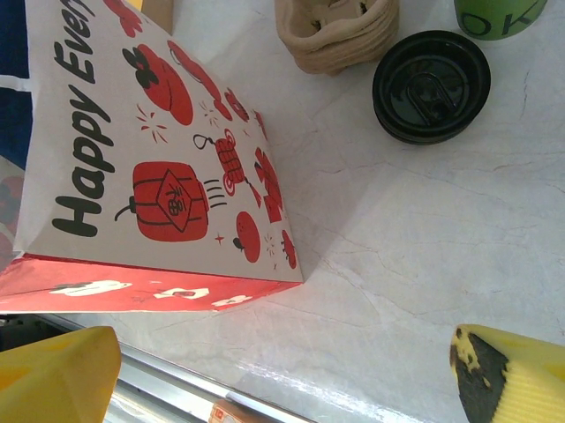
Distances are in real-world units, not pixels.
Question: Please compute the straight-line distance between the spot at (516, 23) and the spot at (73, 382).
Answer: approx 362 mm

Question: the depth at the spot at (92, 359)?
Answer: Depth: 81 mm.

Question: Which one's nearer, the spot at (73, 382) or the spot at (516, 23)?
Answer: It looks like the spot at (73, 382) is nearer.

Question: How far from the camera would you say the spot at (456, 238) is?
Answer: Somewhere near 290 mm.

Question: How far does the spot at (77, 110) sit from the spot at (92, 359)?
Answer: Somewhere around 113 mm.

